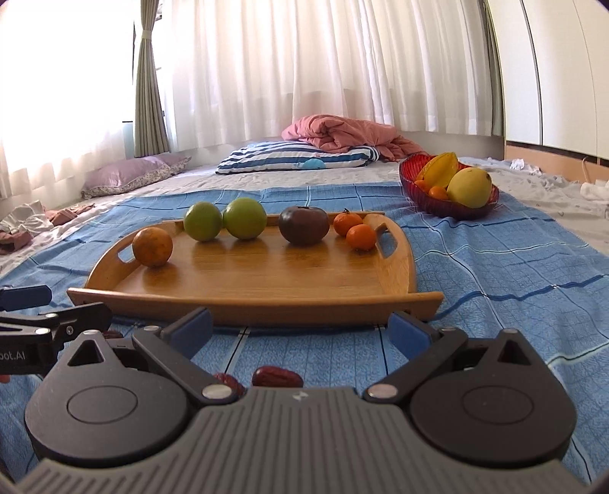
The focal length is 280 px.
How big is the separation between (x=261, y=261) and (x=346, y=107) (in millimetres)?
1524

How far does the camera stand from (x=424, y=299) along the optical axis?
20.4 cm

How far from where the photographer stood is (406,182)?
19.77 inches

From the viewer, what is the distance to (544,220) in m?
0.376

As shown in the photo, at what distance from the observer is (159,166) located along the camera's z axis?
56.68 inches

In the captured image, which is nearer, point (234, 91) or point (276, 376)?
point (276, 376)

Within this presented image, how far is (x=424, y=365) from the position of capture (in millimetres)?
66

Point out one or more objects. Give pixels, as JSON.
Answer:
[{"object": "red glass bowl", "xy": [449, 207]}]

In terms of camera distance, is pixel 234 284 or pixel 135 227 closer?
pixel 234 284

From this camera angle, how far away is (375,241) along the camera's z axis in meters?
0.325

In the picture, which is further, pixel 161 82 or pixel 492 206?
pixel 161 82

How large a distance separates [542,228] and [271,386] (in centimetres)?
47.8

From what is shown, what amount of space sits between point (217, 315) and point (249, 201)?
201mm

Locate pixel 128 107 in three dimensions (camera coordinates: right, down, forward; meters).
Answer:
(-1.145, -0.897, 1.481)

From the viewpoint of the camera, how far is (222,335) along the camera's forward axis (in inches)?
8.53

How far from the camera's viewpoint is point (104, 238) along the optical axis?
18.43 inches

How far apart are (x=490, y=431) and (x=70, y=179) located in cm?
168.1

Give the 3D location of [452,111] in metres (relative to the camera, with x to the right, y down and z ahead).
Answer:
(0.951, -0.822, 1.464)
